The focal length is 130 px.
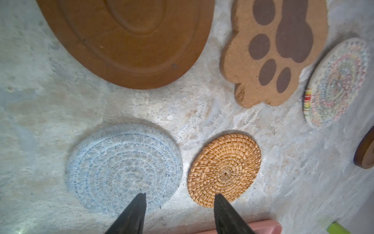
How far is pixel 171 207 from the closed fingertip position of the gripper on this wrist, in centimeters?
9.9

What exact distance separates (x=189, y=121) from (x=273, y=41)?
0.11 meters

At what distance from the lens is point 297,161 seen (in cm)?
23.1

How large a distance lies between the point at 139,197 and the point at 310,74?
9.42 inches

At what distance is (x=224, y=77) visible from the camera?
134 mm

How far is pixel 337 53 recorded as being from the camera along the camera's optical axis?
16.4 cm

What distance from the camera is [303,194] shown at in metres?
0.28

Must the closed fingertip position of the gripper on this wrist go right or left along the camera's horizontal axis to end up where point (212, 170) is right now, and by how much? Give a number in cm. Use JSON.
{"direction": "right", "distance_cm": 4.2}

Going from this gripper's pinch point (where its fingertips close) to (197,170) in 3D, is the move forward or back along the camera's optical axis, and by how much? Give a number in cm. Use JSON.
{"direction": "forward", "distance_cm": 6.8}

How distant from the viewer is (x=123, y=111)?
0.389 ft

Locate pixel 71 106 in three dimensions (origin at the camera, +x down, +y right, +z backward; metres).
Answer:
(-0.013, -0.088, -0.106)

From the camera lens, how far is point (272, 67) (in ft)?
0.47

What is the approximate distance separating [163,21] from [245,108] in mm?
123

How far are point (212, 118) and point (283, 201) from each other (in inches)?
10.10

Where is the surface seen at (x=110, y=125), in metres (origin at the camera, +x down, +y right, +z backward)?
(0.001, -0.064, -0.120)

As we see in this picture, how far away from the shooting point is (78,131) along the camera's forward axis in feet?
0.37

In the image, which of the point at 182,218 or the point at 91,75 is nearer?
the point at 91,75

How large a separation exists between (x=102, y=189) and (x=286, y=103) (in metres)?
0.24

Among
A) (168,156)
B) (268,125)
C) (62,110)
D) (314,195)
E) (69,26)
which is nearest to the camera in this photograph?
(69,26)

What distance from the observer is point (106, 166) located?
0.13 meters

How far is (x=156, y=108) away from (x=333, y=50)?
22.6 cm

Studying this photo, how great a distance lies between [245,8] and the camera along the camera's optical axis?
115 mm

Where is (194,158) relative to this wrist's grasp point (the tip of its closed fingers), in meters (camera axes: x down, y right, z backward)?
(-0.011, 0.017, -0.066)

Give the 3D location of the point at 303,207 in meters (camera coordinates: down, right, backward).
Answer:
(0.178, 0.286, -0.304)

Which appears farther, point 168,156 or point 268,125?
point 268,125

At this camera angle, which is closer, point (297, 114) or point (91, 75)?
point (91, 75)

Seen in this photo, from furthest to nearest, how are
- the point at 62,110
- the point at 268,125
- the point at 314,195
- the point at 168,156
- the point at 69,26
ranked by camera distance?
the point at 314,195 → the point at 268,125 → the point at 168,156 → the point at 62,110 → the point at 69,26
